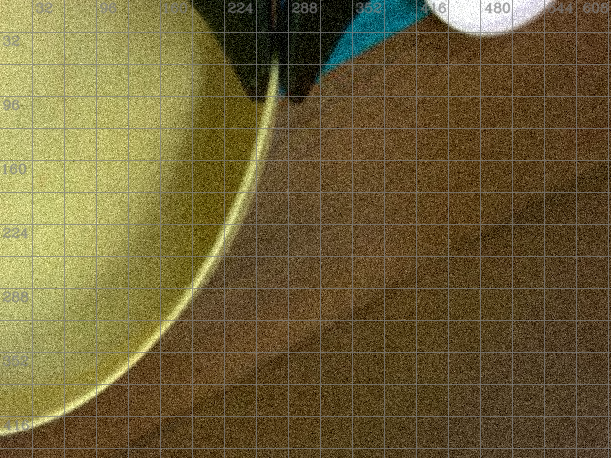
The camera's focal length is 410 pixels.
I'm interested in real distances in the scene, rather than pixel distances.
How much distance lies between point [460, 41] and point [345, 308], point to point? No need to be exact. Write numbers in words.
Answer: Thirty-four centimetres.
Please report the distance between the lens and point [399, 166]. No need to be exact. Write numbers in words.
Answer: Forty-six centimetres.
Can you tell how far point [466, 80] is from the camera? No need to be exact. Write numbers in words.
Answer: Forty-four centimetres.
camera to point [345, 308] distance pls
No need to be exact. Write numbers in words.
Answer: Fifty-six centimetres.
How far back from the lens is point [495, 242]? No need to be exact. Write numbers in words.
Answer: Fifty-seven centimetres.
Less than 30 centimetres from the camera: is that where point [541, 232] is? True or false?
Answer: False.
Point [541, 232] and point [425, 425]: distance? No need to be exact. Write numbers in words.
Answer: Thirty centimetres.
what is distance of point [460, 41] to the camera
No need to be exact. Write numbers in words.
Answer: Forty-one centimetres.
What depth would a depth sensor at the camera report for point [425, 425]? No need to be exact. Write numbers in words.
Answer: Forty-three centimetres.
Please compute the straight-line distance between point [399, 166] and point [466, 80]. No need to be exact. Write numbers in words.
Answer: Eleven centimetres.
